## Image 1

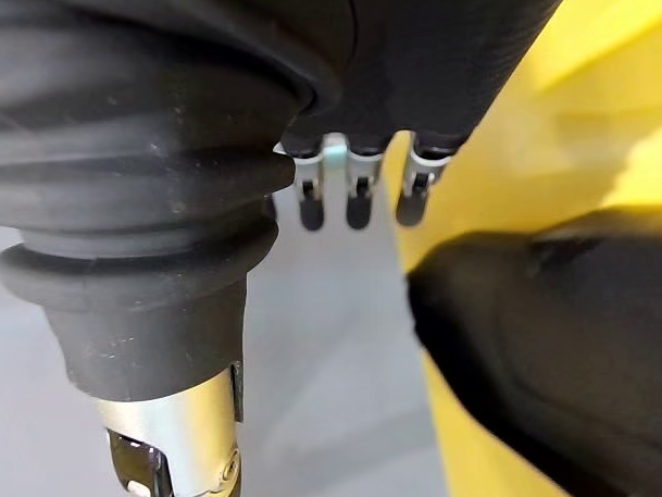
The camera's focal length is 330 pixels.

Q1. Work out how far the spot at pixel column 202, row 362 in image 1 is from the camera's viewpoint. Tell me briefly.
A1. Maybe 7.1 centimetres.

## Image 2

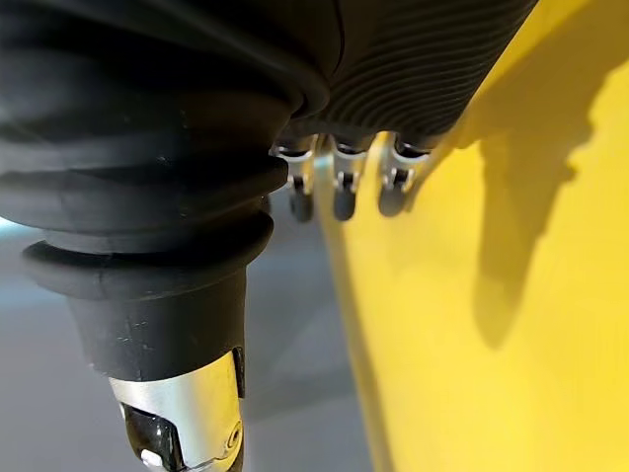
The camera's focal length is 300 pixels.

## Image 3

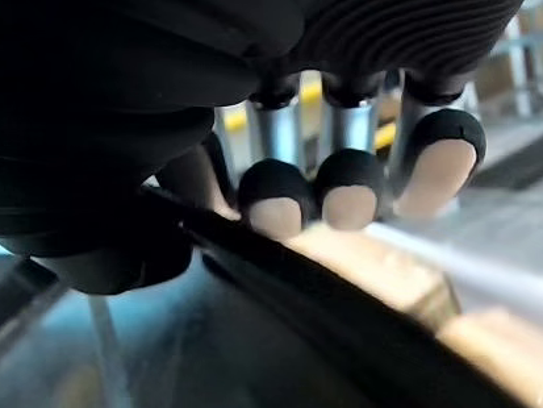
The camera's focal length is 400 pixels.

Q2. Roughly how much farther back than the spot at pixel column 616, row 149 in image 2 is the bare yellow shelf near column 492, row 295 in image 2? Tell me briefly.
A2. Around 6.5 centimetres, I think.

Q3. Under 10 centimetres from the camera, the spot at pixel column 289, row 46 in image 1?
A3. Yes.

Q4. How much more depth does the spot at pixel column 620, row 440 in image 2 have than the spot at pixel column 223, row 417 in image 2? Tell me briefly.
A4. 3.8 centimetres more distance.

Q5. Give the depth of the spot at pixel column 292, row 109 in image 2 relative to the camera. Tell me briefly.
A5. 6.9 centimetres.

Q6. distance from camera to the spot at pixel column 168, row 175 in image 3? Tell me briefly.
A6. Around 11.0 centimetres.

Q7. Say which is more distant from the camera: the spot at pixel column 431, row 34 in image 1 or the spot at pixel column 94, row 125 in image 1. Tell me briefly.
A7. That's the spot at pixel column 431, row 34 in image 1.

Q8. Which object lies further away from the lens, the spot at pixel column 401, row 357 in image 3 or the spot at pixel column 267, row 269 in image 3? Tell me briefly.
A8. Farther: the spot at pixel column 267, row 269 in image 3

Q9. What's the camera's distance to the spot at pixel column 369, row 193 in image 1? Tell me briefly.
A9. It's 16.6 centimetres away.

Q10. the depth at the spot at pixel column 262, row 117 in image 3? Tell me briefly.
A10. About 12.0 centimetres.

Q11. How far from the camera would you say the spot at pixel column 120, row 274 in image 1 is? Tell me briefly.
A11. The depth is 5.2 centimetres.

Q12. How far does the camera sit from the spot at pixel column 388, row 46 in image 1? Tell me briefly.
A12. 6.6 centimetres, roughly.

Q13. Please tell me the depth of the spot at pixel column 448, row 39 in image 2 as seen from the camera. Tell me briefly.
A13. 7.0 centimetres or so.

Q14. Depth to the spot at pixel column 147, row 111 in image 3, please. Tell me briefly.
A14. I'd say 6.3 centimetres.

